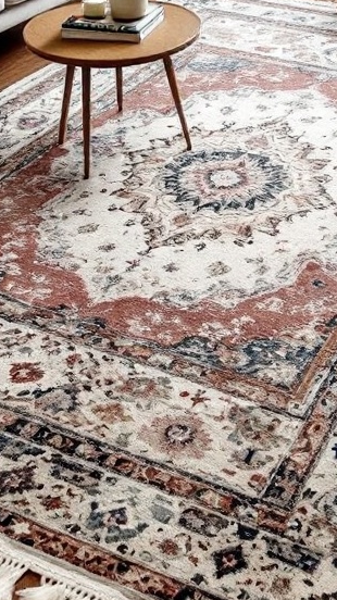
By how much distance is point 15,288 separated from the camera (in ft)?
8.97

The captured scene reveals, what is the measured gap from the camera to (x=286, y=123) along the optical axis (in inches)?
142

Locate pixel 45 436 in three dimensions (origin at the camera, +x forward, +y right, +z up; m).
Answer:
(2.23, -0.26, -0.29)

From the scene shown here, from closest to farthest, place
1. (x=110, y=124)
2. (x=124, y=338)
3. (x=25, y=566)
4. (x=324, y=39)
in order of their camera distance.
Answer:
1. (x=25, y=566)
2. (x=124, y=338)
3. (x=110, y=124)
4. (x=324, y=39)

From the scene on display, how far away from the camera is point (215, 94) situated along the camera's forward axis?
384 centimetres

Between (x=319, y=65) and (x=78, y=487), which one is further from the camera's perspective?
(x=319, y=65)

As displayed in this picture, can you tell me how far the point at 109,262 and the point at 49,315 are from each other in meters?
0.29

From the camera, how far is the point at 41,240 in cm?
295

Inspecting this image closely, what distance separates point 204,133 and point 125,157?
0.34 m

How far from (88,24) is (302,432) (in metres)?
1.59

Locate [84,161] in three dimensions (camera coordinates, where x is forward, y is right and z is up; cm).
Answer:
(328, -27, 45)

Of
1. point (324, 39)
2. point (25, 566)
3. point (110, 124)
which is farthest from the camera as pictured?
point (324, 39)

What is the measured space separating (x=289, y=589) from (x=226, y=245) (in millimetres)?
1234

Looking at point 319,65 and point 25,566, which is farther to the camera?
point 319,65

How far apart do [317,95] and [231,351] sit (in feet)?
5.46

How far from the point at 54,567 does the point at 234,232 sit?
1.30 metres

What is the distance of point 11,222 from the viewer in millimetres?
3045

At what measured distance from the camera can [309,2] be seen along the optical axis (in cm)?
478

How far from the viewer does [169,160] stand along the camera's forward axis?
336 centimetres

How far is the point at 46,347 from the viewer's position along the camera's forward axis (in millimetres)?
2505

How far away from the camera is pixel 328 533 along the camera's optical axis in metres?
1.98

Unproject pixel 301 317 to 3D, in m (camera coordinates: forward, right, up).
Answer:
(2.60, 0.34, -0.05)

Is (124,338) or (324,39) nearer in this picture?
(124,338)
